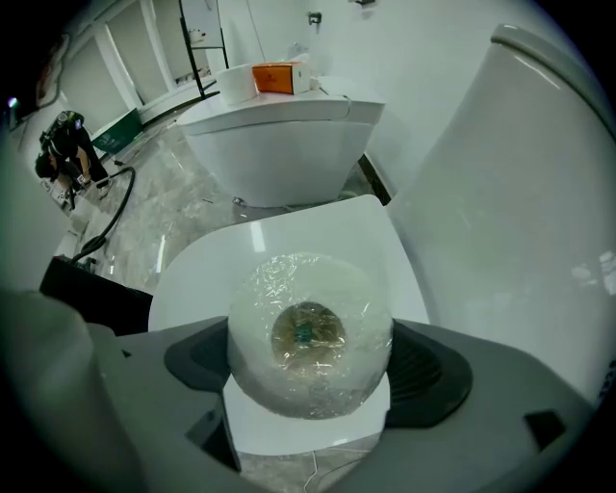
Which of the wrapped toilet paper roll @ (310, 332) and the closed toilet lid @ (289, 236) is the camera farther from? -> It would be the closed toilet lid.
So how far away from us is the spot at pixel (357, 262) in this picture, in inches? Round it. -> It's about 7 inches away.
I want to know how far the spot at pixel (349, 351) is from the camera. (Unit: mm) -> Depth: 61 millimeters.
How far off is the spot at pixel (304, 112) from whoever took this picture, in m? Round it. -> Close to 0.31 meters.
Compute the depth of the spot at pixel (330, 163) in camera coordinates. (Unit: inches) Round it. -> It's roughly 19 inches from the lens.
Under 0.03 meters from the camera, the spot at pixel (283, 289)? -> No
